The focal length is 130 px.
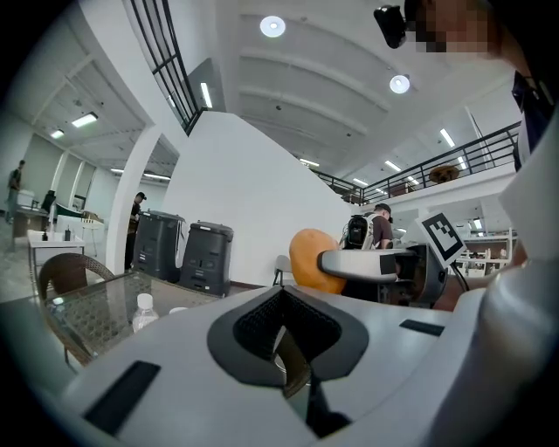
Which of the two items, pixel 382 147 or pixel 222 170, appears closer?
pixel 222 170

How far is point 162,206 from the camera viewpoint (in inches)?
77.39

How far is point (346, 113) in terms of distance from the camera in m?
3.822

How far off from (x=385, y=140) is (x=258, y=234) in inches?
219.80

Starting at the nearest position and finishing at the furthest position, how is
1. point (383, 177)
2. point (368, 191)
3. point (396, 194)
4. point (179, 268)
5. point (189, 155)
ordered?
1. point (179, 268)
2. point (189, 155)
3. point (396, 194)
4. point (368, 191)
5. point (383, 177)

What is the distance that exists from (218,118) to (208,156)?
1.062m

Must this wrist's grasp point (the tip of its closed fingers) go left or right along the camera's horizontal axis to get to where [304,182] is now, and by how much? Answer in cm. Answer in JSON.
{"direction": "right", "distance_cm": 48.7}

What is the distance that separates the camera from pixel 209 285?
4.620ft

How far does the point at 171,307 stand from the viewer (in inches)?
16.42

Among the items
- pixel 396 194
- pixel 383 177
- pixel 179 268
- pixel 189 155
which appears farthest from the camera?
pixel 383 177

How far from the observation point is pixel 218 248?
1.499m

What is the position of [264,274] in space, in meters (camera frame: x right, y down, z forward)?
(-0.273, 0.919, 2.220)

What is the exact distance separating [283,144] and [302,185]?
4977mm

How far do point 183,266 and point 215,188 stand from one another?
1431 millimetres

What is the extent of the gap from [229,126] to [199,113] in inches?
36.38

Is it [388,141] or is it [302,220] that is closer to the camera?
[302,220]

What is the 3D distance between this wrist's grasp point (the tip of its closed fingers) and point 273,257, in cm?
226.0

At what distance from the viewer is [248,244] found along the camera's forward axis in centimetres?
222.6

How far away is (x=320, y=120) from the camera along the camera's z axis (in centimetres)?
443.4

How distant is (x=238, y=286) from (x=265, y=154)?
2.514 meters

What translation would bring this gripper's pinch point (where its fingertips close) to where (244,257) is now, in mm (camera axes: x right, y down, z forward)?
(-619, 543, 2074)

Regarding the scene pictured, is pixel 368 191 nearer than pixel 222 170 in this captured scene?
No

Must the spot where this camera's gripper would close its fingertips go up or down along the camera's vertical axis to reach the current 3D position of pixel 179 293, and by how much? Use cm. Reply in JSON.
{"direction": "down", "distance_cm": 31.7}

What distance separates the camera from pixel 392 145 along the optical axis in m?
3.430

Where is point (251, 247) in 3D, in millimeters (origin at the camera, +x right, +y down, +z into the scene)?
(-494, 434, 2227)

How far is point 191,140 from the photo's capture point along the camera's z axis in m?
2.183

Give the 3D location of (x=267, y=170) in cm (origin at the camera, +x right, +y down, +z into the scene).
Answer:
(-23.1, -99.5, 242.5)
